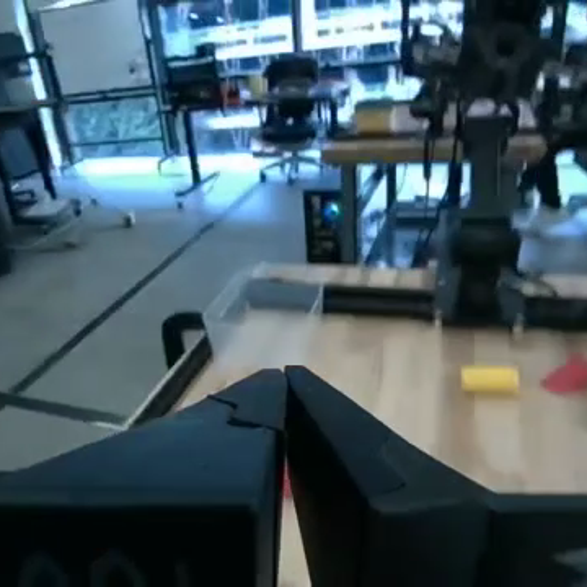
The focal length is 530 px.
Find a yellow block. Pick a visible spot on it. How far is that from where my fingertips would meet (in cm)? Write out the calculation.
Where the fingertips would meet: pixel (281, 390), depth ≈ 11.0 cm
Yellow block: pixel (485, 380), depth ≈ 62.8 cm
Ahead = object depth - fingertip depth = 62.8 - 11.0 = 51.8 cm
Right of the fingertips ≈ 29.2 cm
Down from the fingertips ≈ 7.9 cm
Total distance = sqrt(ahead^2 + right^2 + down^2) = sqrt(51.8^2 + 29.2^2 + 7.9^2) = 60.0 cm
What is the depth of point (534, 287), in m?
0.820
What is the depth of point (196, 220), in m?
4.042
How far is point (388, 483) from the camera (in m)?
0.061
